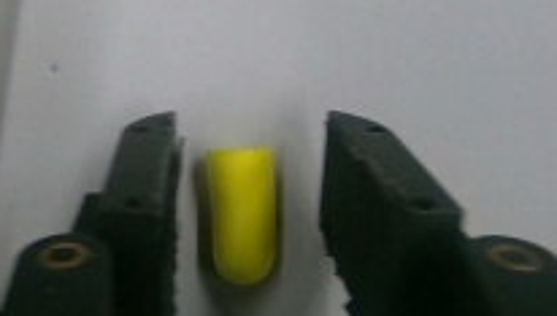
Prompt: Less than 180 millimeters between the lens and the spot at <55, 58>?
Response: yes

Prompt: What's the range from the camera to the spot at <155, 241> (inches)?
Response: About 3 inches from the camera.

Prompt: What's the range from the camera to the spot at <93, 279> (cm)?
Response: Roughly 6 centimeters from the viewpoint.

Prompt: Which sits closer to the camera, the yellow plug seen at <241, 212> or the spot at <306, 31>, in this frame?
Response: Closer: the yellow plug seen at <241, 212>

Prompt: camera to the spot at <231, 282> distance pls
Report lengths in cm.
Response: About 11 centimeters.

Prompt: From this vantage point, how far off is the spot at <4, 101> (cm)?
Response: The spot at <4, 101> sits about 11 centimeters away.

